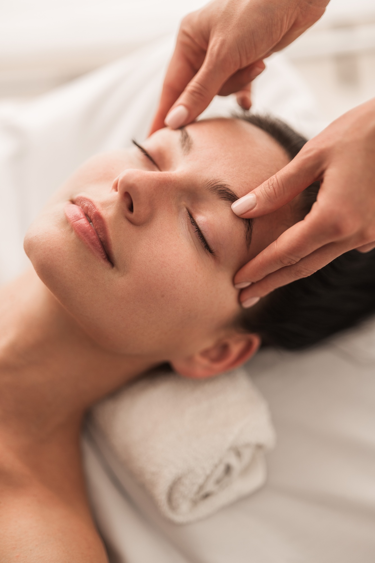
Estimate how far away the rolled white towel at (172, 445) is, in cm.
74.6
